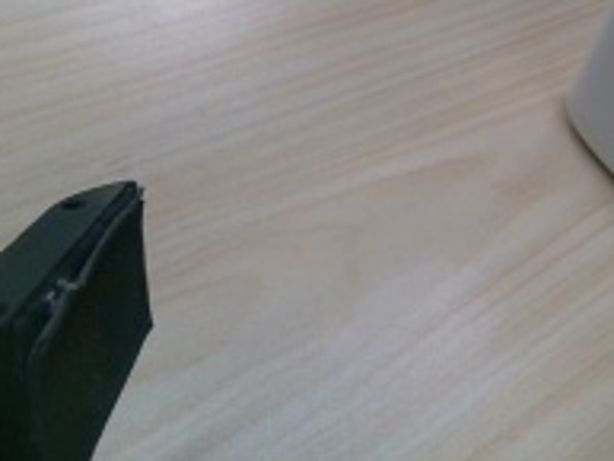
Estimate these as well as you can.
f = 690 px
What distance separates the surface at (217, 338) from the camera? 6.5 inches
Measure how far the surface at (97, 322) and the surface at (160, 373) are from each other. 3.2 inches
Can you tell how far the surface at (157, 96) is from the camera? 7.9 inches
Quick one: depth of the surface at (265, 399)? 6.2 inches
What is the distance between the camera and the surface at (176, 224)? 7.1 inches
distance camera the surface at (357, 71) 8.4 inches
At what distance from the camera does the surface at (97, 322) appear? 3.2 inches
How far is the surface at (160, 373) from where the picture was taken? 6.3 inches
